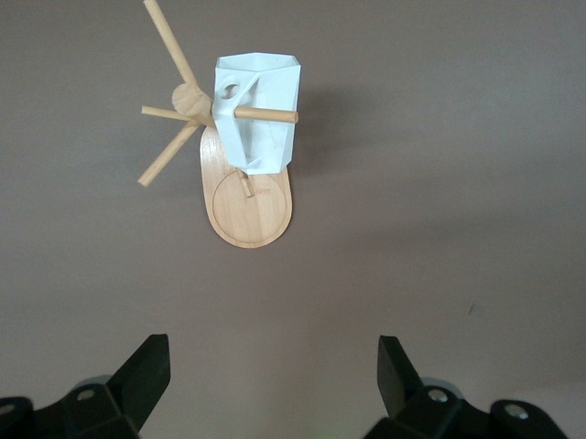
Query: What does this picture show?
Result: It shows a light blue cup on a wooden peg stand, seen from above with a robot-style gripper's black fingers at the bottom edge.
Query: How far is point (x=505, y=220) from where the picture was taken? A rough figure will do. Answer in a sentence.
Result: Looking through the camera, point (x=505, y=220) is about 59 cm away.
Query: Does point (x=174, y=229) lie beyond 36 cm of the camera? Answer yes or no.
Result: Yes.
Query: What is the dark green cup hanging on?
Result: The cup is pale blue, not dark green; it hangs on a wooden rack.
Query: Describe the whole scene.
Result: A wooden rack with several pegs and a rounded base stands on a plain grayish-brown surface, with a pale blue faceted cup hanging on it. Two black gripper fingers reach in from the bottom corners of the view. The rest of the surface is mostly empty, with a soft shadow to the right of the cup.
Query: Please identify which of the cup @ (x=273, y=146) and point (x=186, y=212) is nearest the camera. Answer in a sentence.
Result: Looking at the cup @ (x=273, y=146) and point (x=186, y=212), what sits nearer the lens is the cup @ (x=273, y=146).
